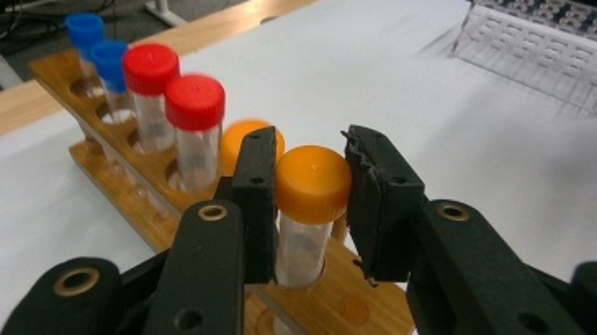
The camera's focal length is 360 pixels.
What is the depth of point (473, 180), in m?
0.28
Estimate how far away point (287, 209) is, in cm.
8.9
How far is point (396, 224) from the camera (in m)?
0.07
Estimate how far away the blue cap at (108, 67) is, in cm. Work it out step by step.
Real size ≈ 2.2 cm
Edge pixels: (108, 41), (108, 90)
Size in pixels = 90 − 41 = 49 px
Depth = focal length × real size / size in pixels = 360 × 2.2 / 49 = 16.2 cm
